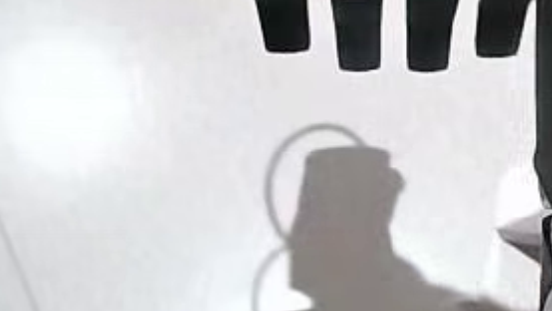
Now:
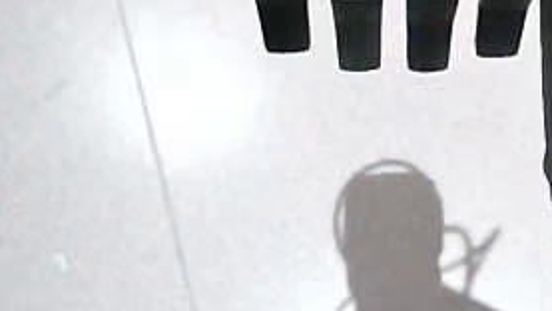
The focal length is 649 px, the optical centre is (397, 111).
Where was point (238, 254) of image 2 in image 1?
[100, 297]
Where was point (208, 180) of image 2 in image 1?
[56, 225]
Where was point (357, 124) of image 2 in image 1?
[212, 142]
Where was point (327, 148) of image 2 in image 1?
[183, 171]
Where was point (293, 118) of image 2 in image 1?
[142, 145]
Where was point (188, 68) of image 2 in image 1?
[17, 108]
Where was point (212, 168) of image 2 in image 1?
[59, 212]
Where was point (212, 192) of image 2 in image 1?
[62, 237]
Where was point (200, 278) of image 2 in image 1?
out of view
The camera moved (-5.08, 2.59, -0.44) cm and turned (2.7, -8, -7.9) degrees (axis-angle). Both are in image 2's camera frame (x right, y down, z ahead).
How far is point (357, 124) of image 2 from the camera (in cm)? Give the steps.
Same point in image 1: (212, 142)
Lens distortion: small
Corrected for the turn = (212, 142) rotated by (-2.7, 8, 7.9) degrees = (302, 152)
Disparity in x = 302 - 357 = -55 px
Pixels from centre = 302 - 397 = -95 px
Depth = (focal length * move right - pixels from centre * move ahead) / disparity = (649 * (-5.08) - (-95) * (-0.44)) / (-55) = (-3296.92 - 41.8) / (-55) = -3338.72 / (-55) = 60.7 cm
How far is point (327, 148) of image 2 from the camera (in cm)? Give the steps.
Same point in image 1: (183, 171)
Lens distortion: small
Corrected for the turn = (183, 171) rotated by (-2.7, 8, 7.9) degrees = (271, 176)
Disparity in x = 271 - 327 = -56 px
Pixels from centre = 271 - 397 = -126 px
Depth = (focal length * move right - pixels from centre * move ahead) / disparity = (649 * (-5.08) - (-126) * (-0.44)) / (-56) = (-3296.92 - 55.44) / (-56) = -3352.36 / (-56) = 59.9 cm
